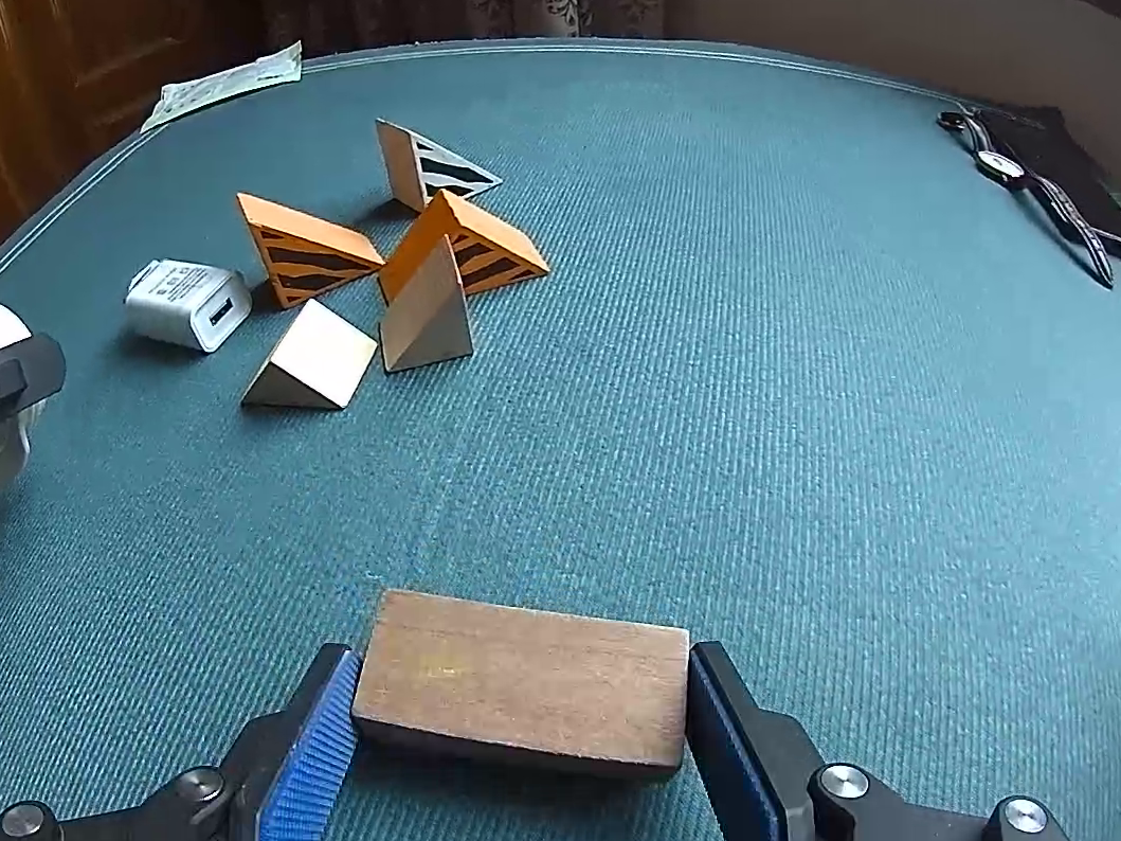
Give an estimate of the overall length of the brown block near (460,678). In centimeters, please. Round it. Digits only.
6
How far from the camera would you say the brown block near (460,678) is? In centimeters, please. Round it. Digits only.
11
